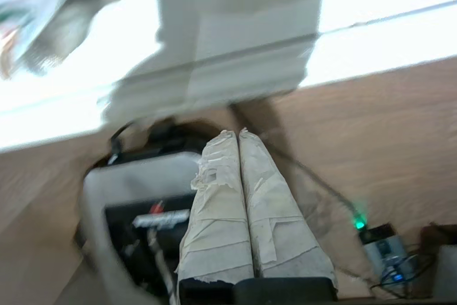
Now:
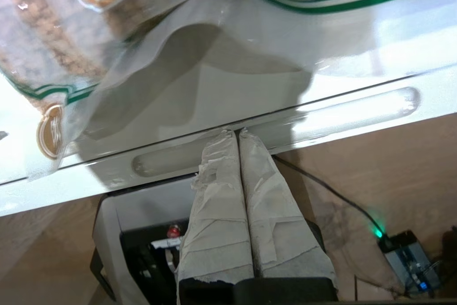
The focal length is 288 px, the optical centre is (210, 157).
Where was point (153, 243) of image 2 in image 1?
[136, 218]
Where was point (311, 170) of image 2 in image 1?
[298, 158]
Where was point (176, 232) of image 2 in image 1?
[160, 207]
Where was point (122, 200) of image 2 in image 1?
[107, 175]
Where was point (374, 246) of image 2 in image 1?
[355, 237]
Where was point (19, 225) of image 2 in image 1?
[5, 197]
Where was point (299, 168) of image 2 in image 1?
[286, 155]
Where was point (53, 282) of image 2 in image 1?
[37, 255]
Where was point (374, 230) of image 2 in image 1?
[356, 221]
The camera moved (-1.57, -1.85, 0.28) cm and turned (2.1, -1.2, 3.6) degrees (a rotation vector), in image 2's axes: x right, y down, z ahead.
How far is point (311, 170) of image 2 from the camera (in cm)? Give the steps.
Match in image 1: (298, 158)
Lens distortion: small
Without the rotation = (298, 158) rotated by (-2.1, 1.2, -3.6) degrees = (305, 163)
Parallax in y = 163 - 170 = -7 px, too small to triangulate
Depth ~ 77.9 cm
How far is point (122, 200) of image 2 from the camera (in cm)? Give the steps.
Match in image 1: (107, 175)
Lens distortion: small
Without the rotation = (107, 175) rotated by (-2.1, 1.2, -3.6) degrees = (115, 192)
Parallax in y = 192 - 200 = -8 px, too small to triangulate
Depth ~ 59.9 cm
